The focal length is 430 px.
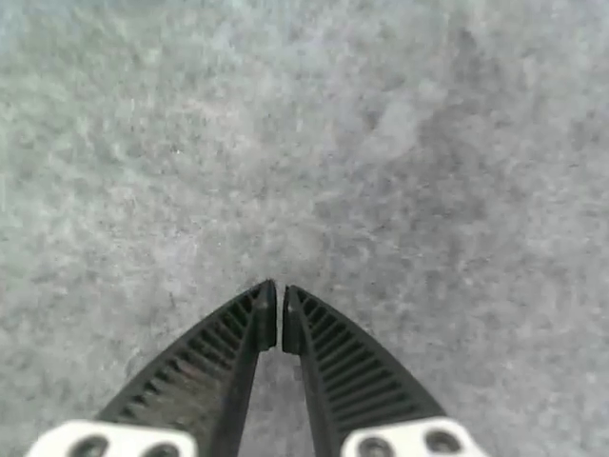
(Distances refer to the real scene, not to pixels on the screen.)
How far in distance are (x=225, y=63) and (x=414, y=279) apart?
99mm

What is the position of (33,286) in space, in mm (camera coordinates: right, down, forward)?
(-83, 17, 127)

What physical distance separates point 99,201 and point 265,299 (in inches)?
2.41

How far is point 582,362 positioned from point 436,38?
137 millimetres

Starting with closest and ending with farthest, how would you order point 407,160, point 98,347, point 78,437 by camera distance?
point 78,437 < point 98,347 < point 407,160

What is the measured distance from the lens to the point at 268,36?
148 mm

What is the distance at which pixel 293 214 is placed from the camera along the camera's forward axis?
0.146 m

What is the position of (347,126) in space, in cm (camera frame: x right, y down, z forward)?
(1.2, -3.6, 15.2)

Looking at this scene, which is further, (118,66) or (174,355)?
(118,66)

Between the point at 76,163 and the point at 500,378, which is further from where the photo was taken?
the point at 500,378

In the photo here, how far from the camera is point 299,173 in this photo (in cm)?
14.7

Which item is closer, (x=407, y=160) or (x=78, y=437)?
(x=78, y=437)

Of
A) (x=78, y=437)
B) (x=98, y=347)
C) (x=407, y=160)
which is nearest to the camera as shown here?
(x=78, y=437)

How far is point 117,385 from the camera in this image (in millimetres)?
130

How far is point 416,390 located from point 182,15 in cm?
13.3

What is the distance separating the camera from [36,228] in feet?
0.421

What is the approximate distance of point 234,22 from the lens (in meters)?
0.146

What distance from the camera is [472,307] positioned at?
0.159m

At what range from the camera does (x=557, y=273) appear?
0.168 metres

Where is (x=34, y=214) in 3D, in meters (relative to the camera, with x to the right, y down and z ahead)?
(-0.083, -0.004, 0.129)

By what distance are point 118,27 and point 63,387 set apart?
0.112 metres

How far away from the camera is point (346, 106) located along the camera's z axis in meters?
0.153

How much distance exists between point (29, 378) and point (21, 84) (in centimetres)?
8.7
